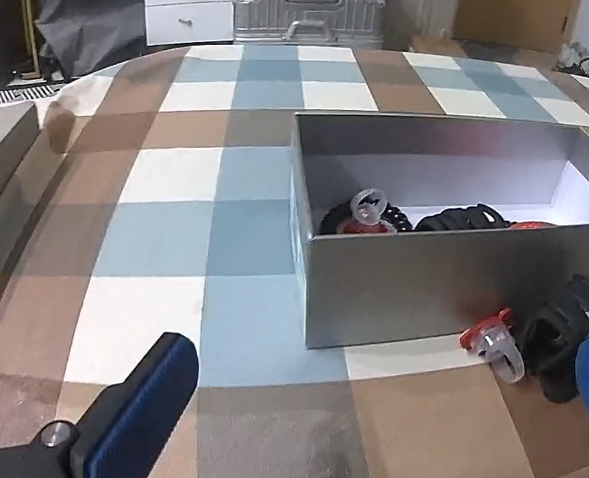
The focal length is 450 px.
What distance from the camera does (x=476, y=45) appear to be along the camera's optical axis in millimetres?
1928

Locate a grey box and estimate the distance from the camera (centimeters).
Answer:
(458, 289), 17.2 centimeters

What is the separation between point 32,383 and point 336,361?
14.1 cm

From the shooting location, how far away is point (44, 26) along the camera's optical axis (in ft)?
4.663

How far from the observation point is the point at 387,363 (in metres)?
0.186

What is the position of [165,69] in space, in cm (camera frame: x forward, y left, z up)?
(43.2, 14.1, 17.2)

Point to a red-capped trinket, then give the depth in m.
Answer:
(490,341), 0.176 m

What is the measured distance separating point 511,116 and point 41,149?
1.348 ft

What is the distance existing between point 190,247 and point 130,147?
0.409 feet

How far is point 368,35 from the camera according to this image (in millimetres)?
1299

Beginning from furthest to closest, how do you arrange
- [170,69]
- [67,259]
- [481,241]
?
[170,69] > [67,259] > [481,241]

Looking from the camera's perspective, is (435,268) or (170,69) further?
(170,69)

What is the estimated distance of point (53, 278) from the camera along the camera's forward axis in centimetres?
21.8

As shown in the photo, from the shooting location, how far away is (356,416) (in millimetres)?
168

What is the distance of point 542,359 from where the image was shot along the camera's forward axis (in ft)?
0.532

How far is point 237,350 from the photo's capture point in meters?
0.192

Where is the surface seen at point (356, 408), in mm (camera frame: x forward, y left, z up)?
(171, -23, -69)

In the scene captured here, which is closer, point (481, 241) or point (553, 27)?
point (481, 241)

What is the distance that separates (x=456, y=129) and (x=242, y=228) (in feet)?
0.435
